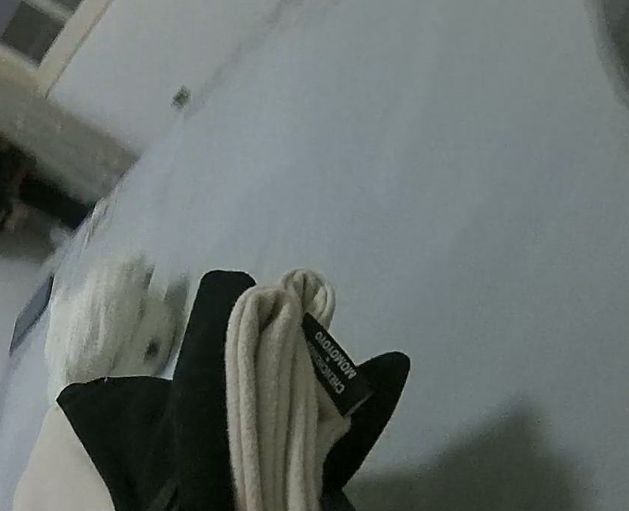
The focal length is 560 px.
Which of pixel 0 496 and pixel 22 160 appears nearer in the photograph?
pixel 0 496

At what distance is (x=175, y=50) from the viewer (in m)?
2.40

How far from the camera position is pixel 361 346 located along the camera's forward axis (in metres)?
0.35

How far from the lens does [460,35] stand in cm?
49.9

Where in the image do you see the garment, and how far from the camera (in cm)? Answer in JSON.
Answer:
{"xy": [275, 431], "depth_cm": 11.7}

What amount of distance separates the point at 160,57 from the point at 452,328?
8.007 ft

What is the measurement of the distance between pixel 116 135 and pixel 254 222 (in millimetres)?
2276

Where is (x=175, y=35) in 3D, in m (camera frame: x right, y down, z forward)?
(-0.593, -1.016, 2.355)

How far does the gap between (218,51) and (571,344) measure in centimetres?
245.0

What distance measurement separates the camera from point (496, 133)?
0.38m

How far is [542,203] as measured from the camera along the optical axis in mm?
306

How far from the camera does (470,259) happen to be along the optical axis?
1.072 ft

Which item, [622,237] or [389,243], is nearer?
[622,237]

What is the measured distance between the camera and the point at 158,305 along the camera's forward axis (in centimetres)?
61.2

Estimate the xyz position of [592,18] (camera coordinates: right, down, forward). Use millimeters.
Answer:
(210, -186, 359)

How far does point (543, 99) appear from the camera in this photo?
1.169ft

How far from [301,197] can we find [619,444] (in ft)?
1.34

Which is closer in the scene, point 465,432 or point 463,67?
point 465,432
